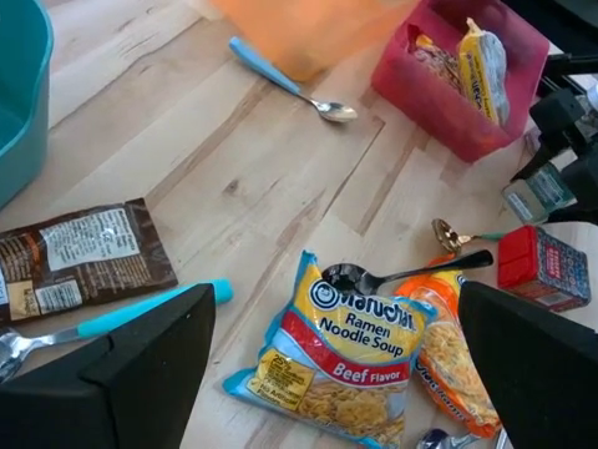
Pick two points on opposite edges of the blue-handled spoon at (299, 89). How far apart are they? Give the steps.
Real span ~ 14.7 cm
Edge pixels: (229, 46), (349, 120)
Span in the image = sqrt((349 - 229)**2 + (120 - 46)**2) = 141 px
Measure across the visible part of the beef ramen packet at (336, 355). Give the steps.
Real span ~ 9.8 cm
Edge pixels: (308, 422), (362, 296)
Span in the image = sqrt((362 - 308)**2 + (422 - 296)**2) = 137 px
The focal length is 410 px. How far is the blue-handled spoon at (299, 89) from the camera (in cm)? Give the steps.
Distance = focal length * real span / span in the image = 410 * 14.7 / 141 = 42.7 cm
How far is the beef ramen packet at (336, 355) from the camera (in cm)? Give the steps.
Distance = focal length * real span / span in the image = 410 * 9.8 / 137 = 29.3 cm
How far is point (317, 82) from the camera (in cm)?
46.1
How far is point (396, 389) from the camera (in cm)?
29.5
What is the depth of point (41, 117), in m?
0.25
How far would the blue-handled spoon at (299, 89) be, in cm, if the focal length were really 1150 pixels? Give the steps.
Distance = focal length * real span / span in the image = 1150 * 14.7 / 141 = 119.9 cm
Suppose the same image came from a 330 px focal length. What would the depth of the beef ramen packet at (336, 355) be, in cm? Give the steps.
Distance = focal length * real span / span in the image = 330 * 9.8 / 137 = 23.6 cm
